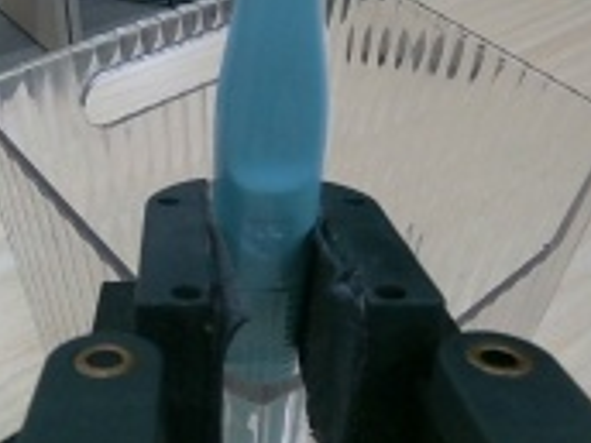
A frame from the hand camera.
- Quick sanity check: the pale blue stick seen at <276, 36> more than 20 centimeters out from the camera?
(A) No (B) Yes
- A
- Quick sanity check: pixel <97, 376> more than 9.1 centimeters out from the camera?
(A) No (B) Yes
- A
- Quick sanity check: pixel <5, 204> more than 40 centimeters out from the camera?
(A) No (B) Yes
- A
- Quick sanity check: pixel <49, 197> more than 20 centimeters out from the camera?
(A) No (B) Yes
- A
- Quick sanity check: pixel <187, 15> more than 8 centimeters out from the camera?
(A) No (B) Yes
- B
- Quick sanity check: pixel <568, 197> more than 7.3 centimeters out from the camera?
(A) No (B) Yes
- B
